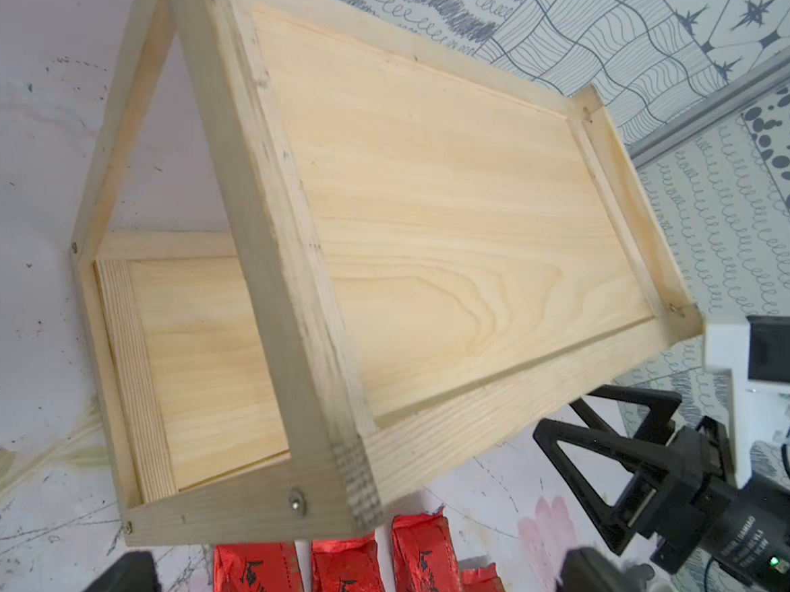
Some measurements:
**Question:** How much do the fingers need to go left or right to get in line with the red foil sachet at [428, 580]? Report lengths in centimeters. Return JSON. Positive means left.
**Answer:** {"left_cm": -5.5}

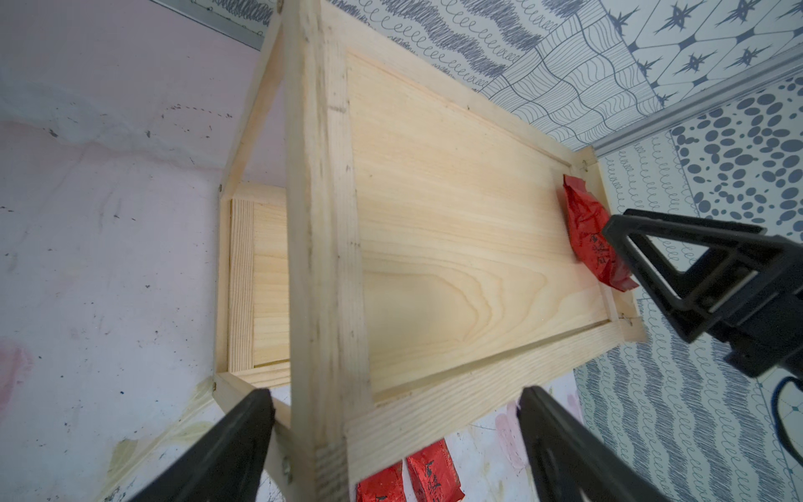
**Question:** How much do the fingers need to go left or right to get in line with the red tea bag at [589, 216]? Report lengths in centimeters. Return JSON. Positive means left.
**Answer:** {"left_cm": -16.0}

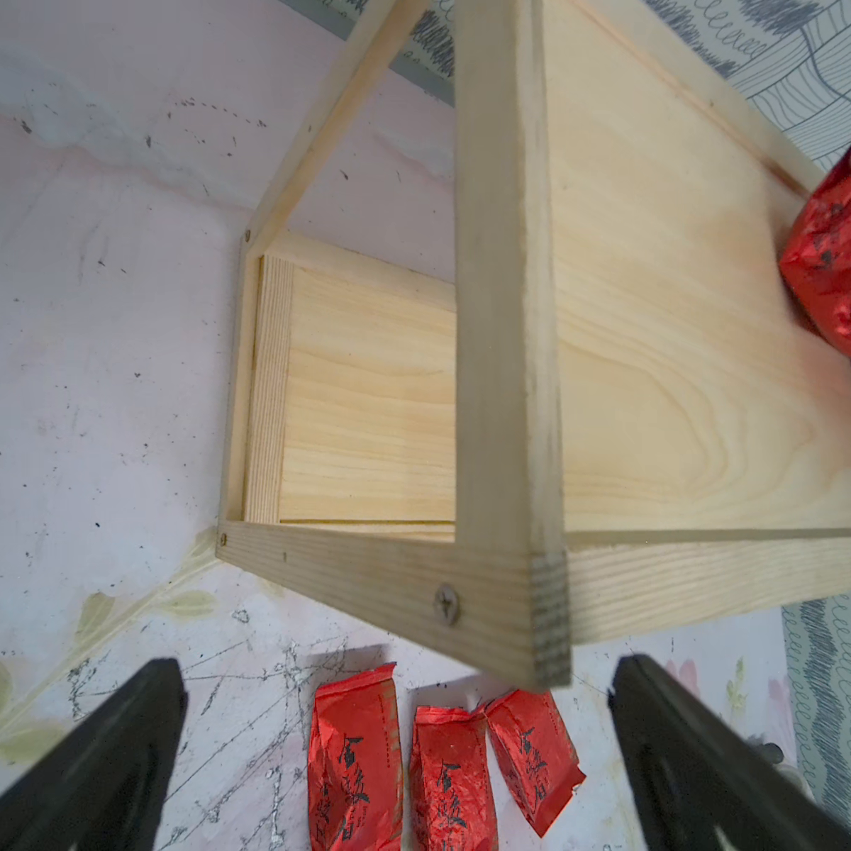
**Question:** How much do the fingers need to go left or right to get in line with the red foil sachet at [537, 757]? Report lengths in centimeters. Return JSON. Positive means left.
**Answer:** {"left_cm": -9.7}

